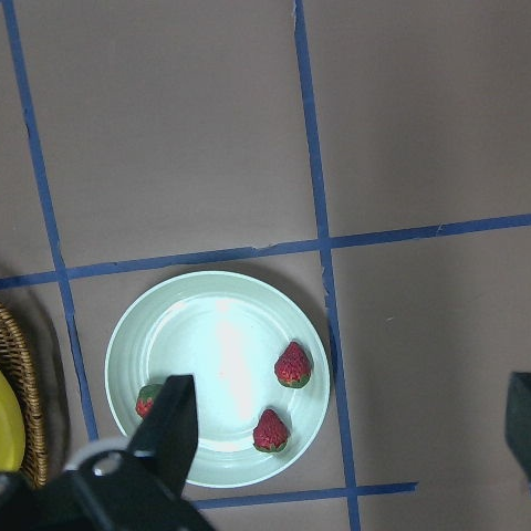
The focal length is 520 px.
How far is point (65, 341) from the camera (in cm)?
47.6
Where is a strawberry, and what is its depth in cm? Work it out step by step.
Position in the image: (271, 434)
Edge pixels: (271, 409), (271, 451)
Apparent span = 451 − 409 = 42 px
Real span ≈ 3.6 cm
Distance from the camera = focal length × real span ÷ apparent span = 520 × 3.6 ÷ 42 = 44.6 cm
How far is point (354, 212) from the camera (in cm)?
44.4
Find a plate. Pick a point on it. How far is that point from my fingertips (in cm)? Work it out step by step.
Where the fingertips would meet: at (350, 389), depth ≈ 15.9 cm
Plate: at (219, 326), depth ≈ 46.2 cm
Forward = object depth − fingertip depth = 46.2 − 15.9 = 30.3 cm
Right of the fingertips ≈ -9.5 cm
Down from the fingertips ≈ 1.8 cm
Distance = √(forward² + right² + down²) = √(30.3² + (-9.5)² + 1.8²) = 31.8 cm
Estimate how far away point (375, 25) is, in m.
0.416
